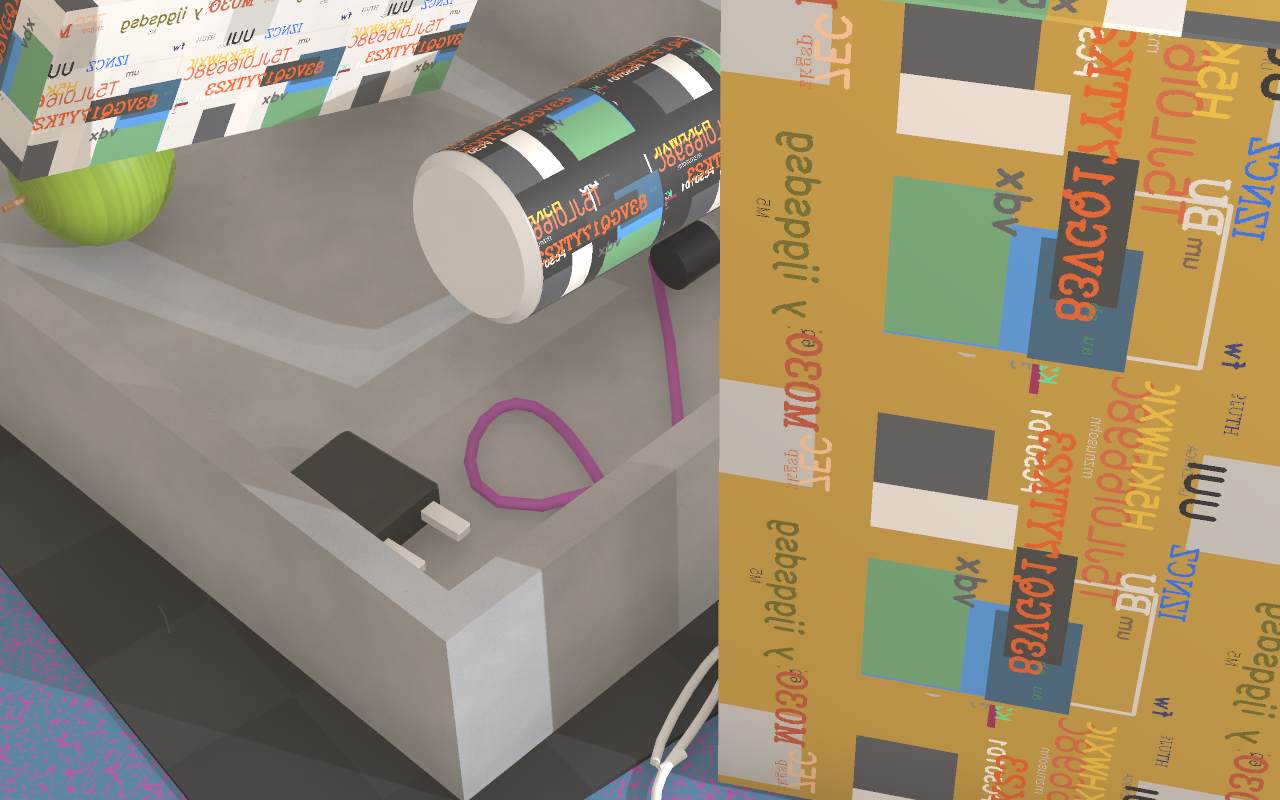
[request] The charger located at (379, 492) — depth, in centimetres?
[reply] 79.4cm
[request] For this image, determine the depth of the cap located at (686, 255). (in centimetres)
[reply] 87.6cm
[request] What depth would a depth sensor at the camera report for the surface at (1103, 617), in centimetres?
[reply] 63.5cm
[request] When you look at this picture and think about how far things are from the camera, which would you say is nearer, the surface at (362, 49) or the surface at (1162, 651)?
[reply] the surface at (1162, 651)
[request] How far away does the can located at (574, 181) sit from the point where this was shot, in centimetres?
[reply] 81.7cm
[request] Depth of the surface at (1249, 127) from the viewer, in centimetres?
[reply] 52.0cm
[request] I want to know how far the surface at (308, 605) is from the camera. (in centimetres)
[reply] 73.1cm
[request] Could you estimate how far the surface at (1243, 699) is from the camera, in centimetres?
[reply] 64.3cm
